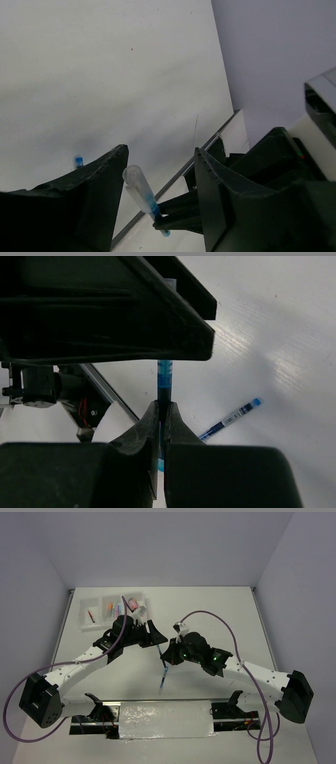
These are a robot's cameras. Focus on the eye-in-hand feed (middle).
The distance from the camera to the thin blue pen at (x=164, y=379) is 13.3 cm.
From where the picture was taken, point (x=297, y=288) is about 25.7 cm away.
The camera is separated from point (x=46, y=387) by 36.3 cm.
